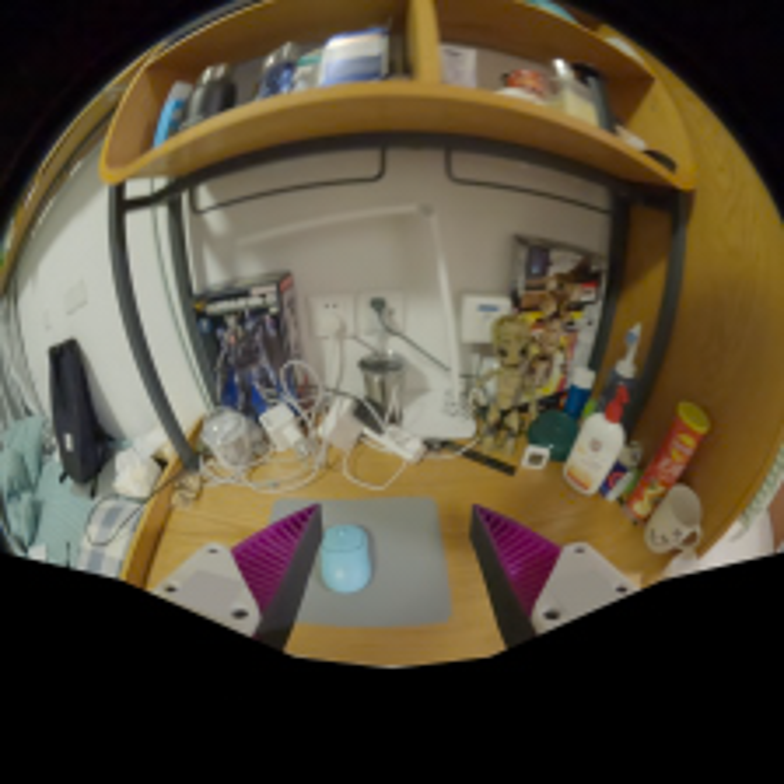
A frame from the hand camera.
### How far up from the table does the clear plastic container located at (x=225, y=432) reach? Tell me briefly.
I'd say 0.096 m.

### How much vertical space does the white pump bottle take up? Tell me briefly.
It's 0.154 m tall.

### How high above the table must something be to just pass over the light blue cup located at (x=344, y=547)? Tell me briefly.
It reaches 0.037 m.

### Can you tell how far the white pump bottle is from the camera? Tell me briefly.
0.382 m or so.

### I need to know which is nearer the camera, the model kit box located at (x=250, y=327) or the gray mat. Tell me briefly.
The gray mat is closer.

